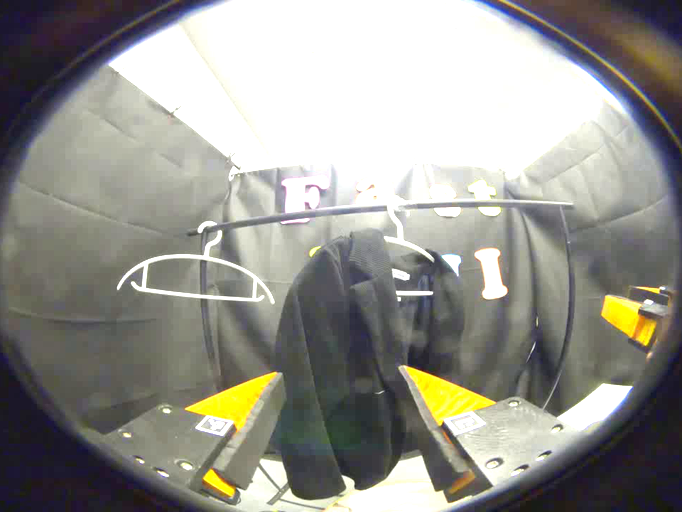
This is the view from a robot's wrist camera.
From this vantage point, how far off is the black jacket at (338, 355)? 27.3 cm
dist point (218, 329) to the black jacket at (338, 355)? 104.5 cm
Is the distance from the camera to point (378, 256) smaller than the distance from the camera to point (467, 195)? yes
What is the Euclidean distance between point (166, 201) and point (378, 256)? 103.2 cm
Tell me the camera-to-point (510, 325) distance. 79.5 cm
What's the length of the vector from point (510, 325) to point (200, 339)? 149.0 cm
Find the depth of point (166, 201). 80.6 cm
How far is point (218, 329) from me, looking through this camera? 103.1 cm
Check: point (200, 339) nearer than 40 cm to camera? no
